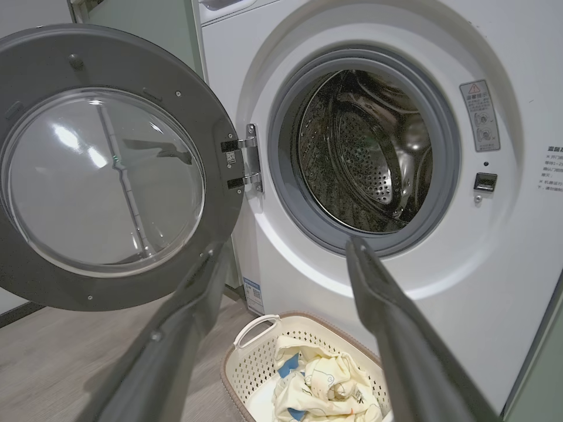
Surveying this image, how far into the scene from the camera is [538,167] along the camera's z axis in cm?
27.4

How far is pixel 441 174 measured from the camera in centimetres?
35.2

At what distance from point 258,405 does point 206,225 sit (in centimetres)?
36.4

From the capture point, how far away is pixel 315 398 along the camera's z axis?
0.46 m

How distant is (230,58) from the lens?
0.50 m

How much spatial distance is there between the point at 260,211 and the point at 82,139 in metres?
0.33

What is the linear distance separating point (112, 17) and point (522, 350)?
1.05 meters

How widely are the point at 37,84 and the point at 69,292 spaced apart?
30.8cm

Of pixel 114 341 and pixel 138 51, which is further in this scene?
pixel 114 341

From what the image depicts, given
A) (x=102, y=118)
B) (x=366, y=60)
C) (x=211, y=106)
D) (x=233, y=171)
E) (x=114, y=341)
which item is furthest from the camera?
(x=114, y=341)

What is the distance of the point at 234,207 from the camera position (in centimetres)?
57.0

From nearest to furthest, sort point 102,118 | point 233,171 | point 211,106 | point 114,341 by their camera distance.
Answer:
point 102,118, point 211,106, point 233,171, point 114,341

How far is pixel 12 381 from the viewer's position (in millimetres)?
685

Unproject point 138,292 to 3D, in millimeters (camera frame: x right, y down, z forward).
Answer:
(-259, 147, 521)

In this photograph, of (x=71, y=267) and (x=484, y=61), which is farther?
(x=71, y=267)

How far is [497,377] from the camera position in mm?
388

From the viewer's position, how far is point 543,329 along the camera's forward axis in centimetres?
32.8

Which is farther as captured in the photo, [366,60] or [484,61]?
[366,60]

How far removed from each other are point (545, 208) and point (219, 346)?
719 mm

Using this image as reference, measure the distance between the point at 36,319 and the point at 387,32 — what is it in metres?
1.21

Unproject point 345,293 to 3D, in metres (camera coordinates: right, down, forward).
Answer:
(0.118, 0.152, 0.528)

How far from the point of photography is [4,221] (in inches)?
14.87

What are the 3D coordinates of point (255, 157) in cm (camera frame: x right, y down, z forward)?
(-5.0, -10.4, 56.2)
